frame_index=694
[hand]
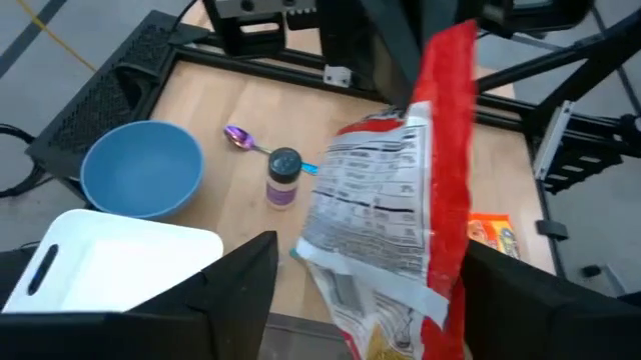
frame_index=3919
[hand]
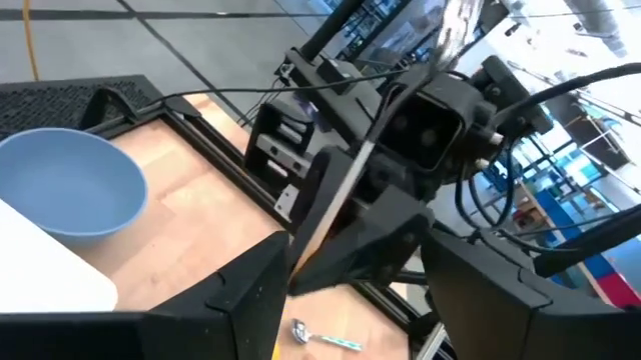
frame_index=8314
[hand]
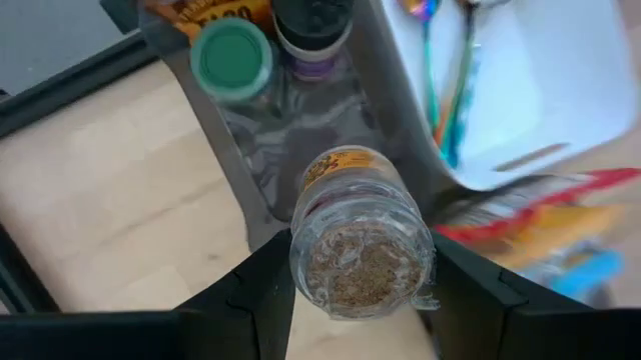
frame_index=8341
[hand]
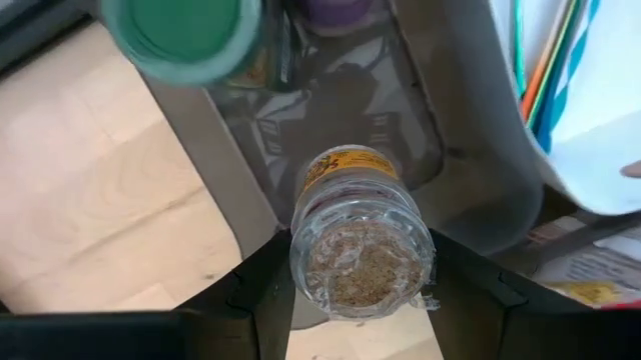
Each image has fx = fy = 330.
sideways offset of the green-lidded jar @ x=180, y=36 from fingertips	Left: 2.0 in
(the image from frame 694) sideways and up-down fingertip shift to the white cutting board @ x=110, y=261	Left: 11.5 in / down: 7.4 in
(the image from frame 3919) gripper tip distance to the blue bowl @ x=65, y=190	17.4 in
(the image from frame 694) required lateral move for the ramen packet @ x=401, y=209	Right
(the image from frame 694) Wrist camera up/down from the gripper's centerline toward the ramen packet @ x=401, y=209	Up
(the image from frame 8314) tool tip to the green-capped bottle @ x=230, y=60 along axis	3.6 in
